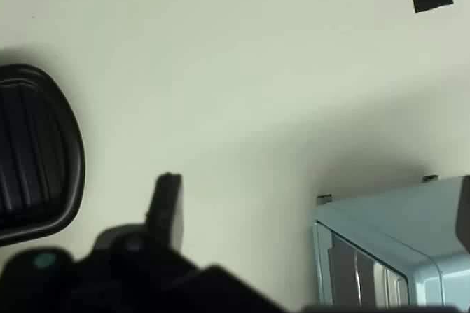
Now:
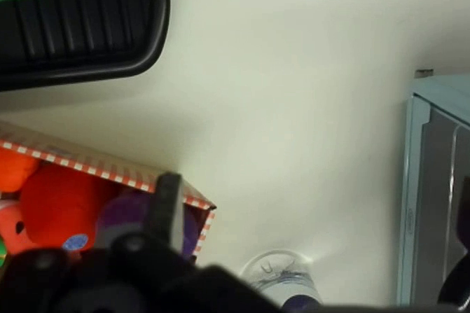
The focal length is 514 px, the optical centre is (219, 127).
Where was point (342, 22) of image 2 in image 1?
[246, 161]
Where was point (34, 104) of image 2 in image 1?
out of view
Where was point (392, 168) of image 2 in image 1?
[310, 289]
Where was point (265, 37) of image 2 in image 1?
hidden
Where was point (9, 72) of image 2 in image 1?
out of view
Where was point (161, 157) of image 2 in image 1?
hidden
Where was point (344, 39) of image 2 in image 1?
[250, 176]
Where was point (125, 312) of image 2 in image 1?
on the gripper
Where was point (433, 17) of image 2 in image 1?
[323, 149]
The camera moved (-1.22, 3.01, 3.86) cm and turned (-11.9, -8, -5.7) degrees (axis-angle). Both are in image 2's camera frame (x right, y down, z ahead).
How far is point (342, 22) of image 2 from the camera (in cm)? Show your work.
Match in image 1: (246, 161)
Lens distortion: small
Corrected for the turn = (246, 161) rotated by (11.9, 8, 5.7) degrees = (321, 60)
Disparity in y = 60 - 22 = 38 px
Pixels from centre = 60 - 127 = -67 px
Depth = (focal length × move down - pixels from centre × move ahead) / disparity = (514 × 3.01 - (-67) × 3.86) / 38 = (1547.14 - (-258.62)) / 38 = 1805.76 / 38 = 47.5 cm
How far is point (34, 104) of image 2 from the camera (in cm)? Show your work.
Match in image 1: out of view, so can't triangulate
Estimated depth ≈ 47.0 cm
